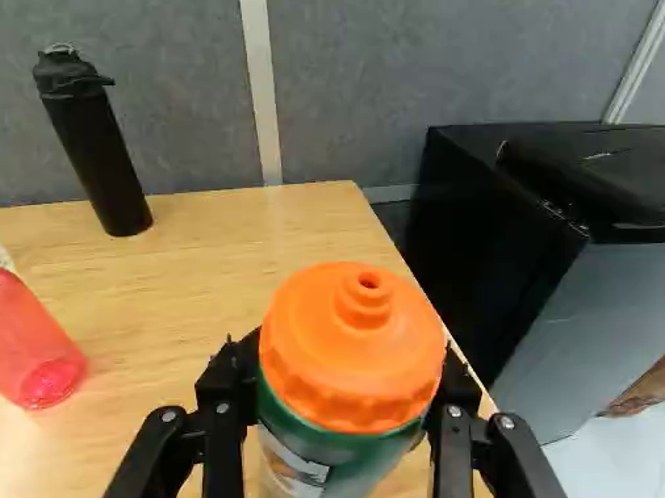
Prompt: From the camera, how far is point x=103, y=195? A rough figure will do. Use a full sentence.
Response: Point x=103, y=195 is at a depth of 47 cm.

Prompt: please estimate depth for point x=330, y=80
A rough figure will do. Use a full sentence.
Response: Measured from the camera, point x=330, y=80 is 61 cm away.

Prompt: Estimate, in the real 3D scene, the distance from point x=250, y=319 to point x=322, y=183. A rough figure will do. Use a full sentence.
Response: Point x=250, y=319 and point x=322, y=183 sit about 39 cm from each other.

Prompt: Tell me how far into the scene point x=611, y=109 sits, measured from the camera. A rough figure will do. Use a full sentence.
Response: The camera's distance to point x=611, y=109 comes out to 78 cm.

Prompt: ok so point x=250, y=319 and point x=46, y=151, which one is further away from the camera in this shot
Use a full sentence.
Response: Looking at point x=250, y=319 and point x=46, y=151, the one further back is point x=46, y=151.

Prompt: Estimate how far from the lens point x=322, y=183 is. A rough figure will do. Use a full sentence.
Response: Along the camera's viewing axis, point x=322, y=183 is 69 cm out.

